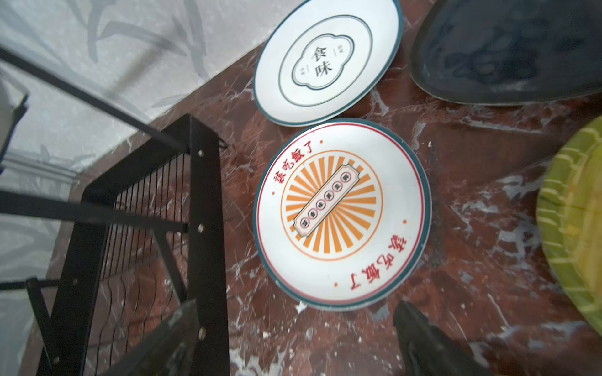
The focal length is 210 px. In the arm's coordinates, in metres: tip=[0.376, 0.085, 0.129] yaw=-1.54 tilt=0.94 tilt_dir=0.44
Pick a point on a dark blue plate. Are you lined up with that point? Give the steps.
Dark blue plate: pixel (508, 48)
Where the gripper would land if lowered straight down: (354, 294)
Error right in the image: about 0.150 m
Error up in the image: about 0.187 m
Image right, in the arm's axes = (cos(yaw), sin(yaw)) = (cos(-1.54), sin(-1.54)) = (0.031, -1.000)
Image up, in the arm's axes = (-sin(yaw), cos(yaw)) = (1.000, 0.031)
Move = error right * image right + error up * image up = 0.150 * (0.031, -1.000) + 0.187 * (1.000, 0.031) = (0.192, -0.144) m
New position = tip + move = (0.376, 0.085) + (0.192, -0.144) = (0.568, -0.059) m
Distance to move = sqrt(0.192^2 + (-0.144)^2) = 0.240 m
Lined up (within 0.02 m)? 0.240 >= 0.02, so no
